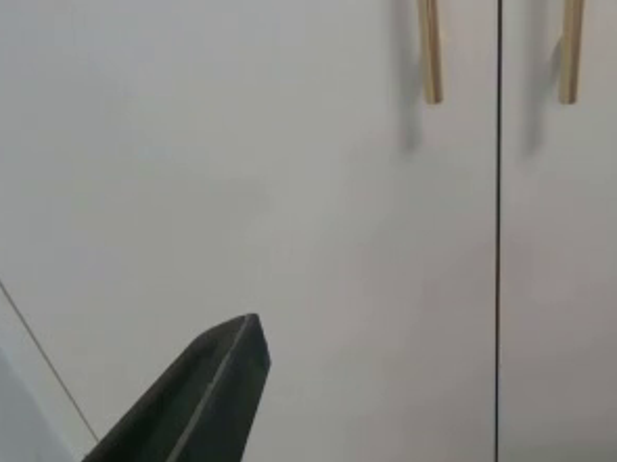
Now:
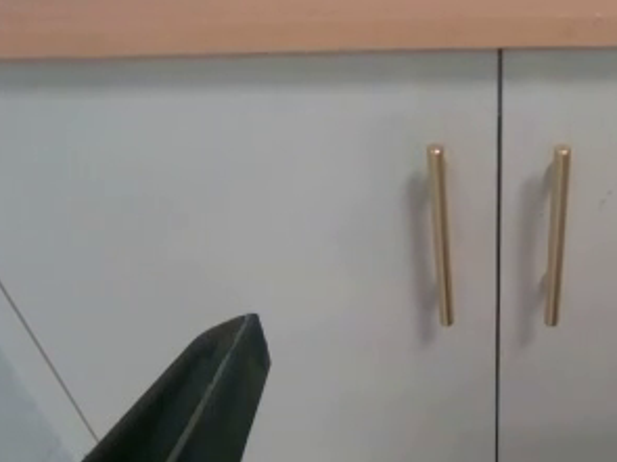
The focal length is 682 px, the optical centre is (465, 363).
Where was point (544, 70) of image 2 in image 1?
out of view
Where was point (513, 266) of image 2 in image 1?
[518, 23]
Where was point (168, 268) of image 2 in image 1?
[77, 32]
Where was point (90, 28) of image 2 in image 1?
out of view
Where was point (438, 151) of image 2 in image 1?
out of view
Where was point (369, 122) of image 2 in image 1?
out of view
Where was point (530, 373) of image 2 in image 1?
[538, 195]
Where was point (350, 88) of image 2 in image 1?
out of view
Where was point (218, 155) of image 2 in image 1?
out of view
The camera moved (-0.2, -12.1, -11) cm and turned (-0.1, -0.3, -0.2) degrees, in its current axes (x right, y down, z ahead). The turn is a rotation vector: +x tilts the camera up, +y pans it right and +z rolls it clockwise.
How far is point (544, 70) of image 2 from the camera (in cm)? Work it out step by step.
Same point in image 1: out of view, so can't triangulate
Estimated depth: about 38.6 cm
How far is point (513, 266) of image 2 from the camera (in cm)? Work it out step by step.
Same point in image 1: (518, 23)
Lens distortion: small
Corrected for the turn = (518, 23) rotated by (0.1, 0.3, 0.2) degrees = (523, 22)
Parallax in y = 22 - 266 = -244 px
Pixels from centre = 22 - 363 = -341 px
Depth = (focal length * move down - pixels from centre * move ahead) / parallax = (682 * (-12.1) - (-341) * (-11)) / (-244) = (-8252.2 - 3751) / (-244) = -12003.2 / (-244) = 49.2 cm
